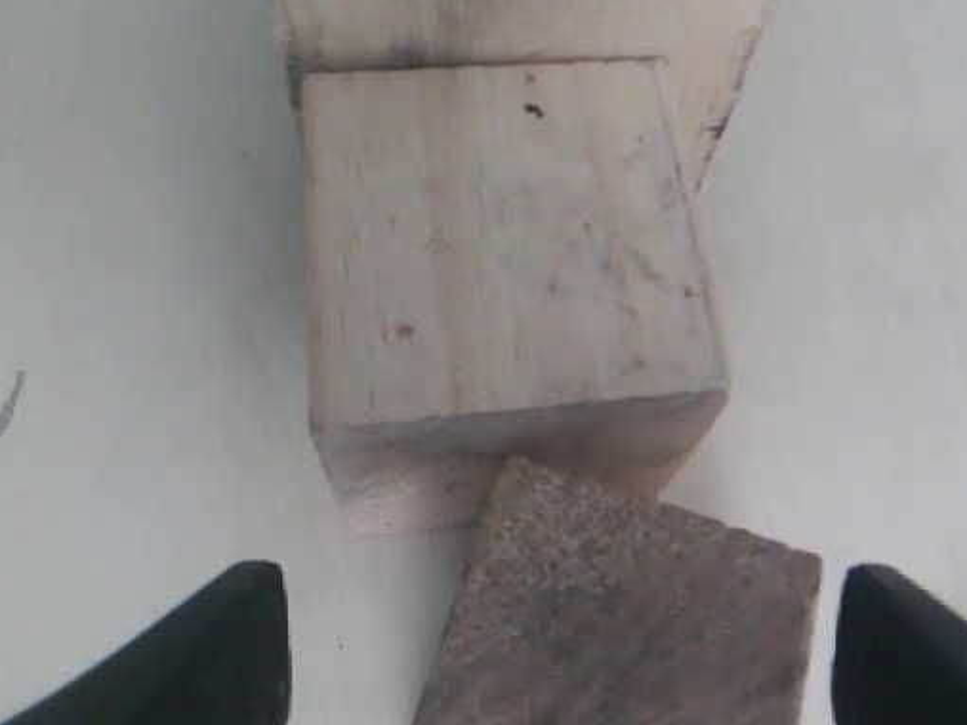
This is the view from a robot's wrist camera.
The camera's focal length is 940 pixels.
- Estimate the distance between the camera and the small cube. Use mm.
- 121 mm
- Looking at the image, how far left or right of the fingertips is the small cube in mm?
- right 7 mm
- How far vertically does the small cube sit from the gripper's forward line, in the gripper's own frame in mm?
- down 8 mm
